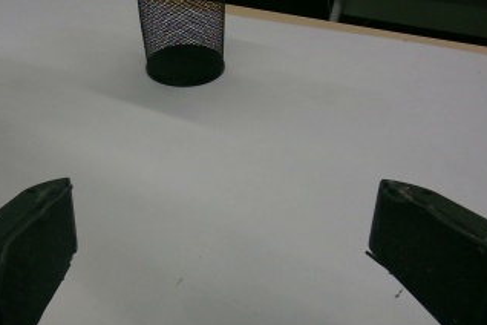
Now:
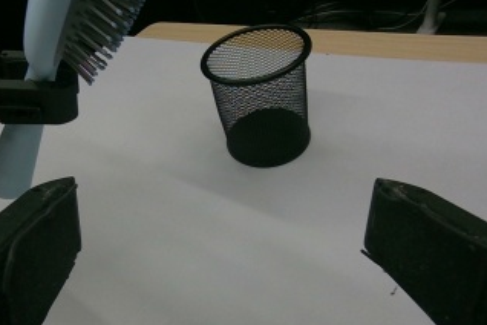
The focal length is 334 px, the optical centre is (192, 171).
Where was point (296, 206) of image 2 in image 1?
[208, 114]
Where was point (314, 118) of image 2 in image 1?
[228, 55]
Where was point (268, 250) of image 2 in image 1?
[180, 144]
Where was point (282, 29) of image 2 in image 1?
out of view
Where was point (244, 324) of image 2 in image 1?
[151, 198]
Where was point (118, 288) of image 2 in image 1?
[17, 175]
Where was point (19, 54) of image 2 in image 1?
out of view
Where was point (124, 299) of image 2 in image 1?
[23, 184]
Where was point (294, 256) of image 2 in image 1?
[204, 149]
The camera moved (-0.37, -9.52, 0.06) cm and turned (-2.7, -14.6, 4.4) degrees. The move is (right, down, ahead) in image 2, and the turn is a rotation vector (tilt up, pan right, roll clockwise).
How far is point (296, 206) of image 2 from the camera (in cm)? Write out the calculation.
In image 1: (208, 114)
Lens distortion: small
Corrected for the turn = (208, 114) rotated by (2.7, 14.6, -4.4) degrees = (291, 90)
Shift in y = 90 - 206 = -116 px
Pixels from centre = 90 - 171 = -81 px
Depth = (focal length * move down - pixels from centre * move ahead) / shift = (334 * (-9.52) - (-81) * 0.06) / (-116) = (-3179.68 - (-4.86)) / (-116) = -3174.82 / (-116) = 27.4 cm
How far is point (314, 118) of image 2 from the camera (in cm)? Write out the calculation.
In image 1: (228, 55)
Lens distortion: small
Corrected for the turn = (228, 55) rotated by (2.7, 14.6, -4.4) degrees = (309, 23)
Shift in y = 23 - 118 = -95 px
Pixels from centre = 23 - 171 = -148 px
Depth = (focal length * move down - pixels from centre * move ahead) / shift = (334 * (-9.52) - (-148) * 0.06) / (-95) = (-3179.68 - (-8.88)) / (-95) = -3170.8 / (-95) = 33.4 cm
